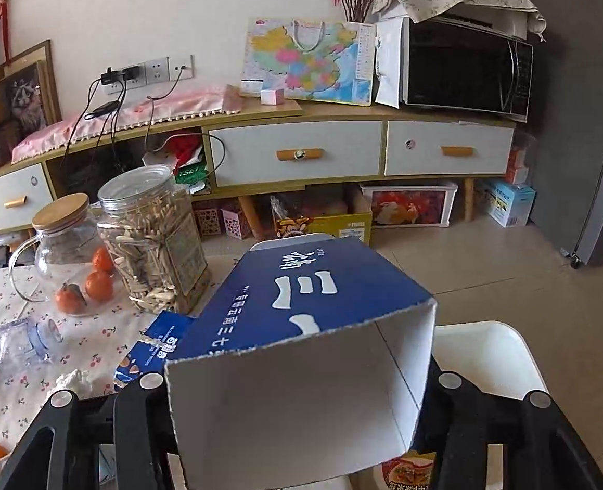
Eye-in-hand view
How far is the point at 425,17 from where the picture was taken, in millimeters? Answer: 602
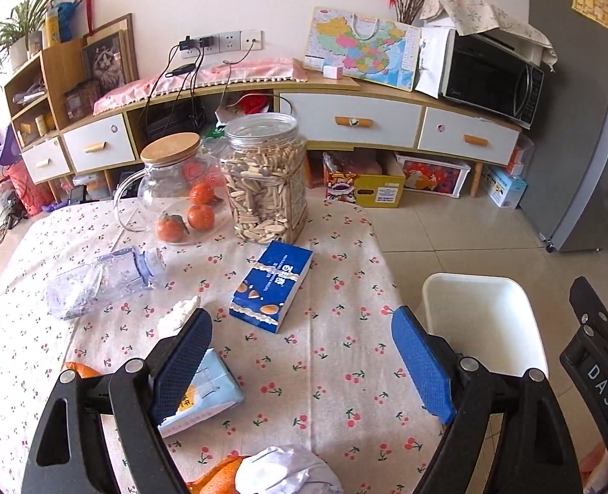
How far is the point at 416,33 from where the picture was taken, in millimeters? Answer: 676
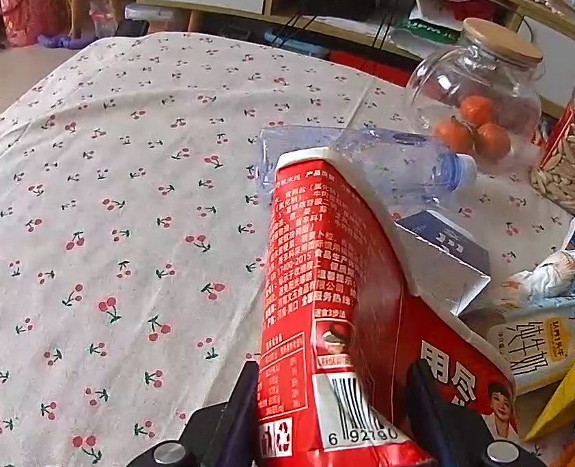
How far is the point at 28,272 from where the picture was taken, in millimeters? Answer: 258
